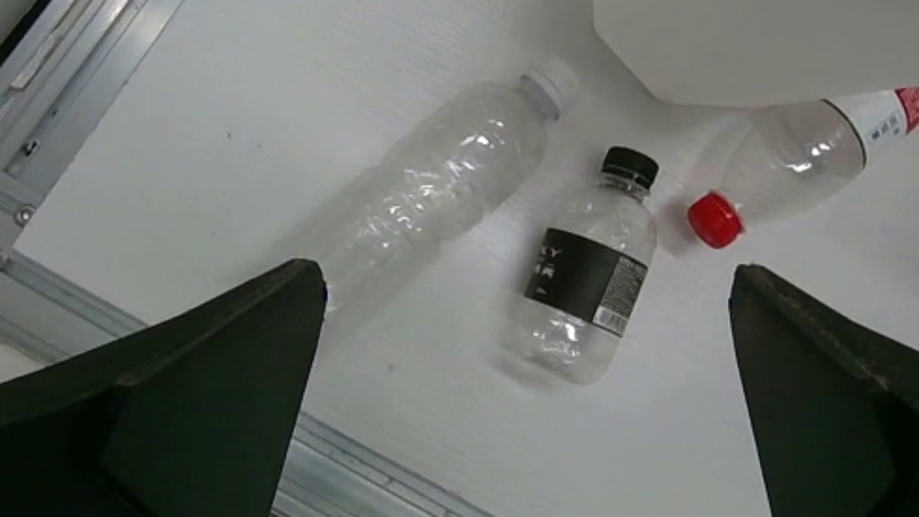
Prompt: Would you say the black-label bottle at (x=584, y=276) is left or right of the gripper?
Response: Right.

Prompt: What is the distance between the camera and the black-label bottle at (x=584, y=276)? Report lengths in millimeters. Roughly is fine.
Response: 397 millimetres.

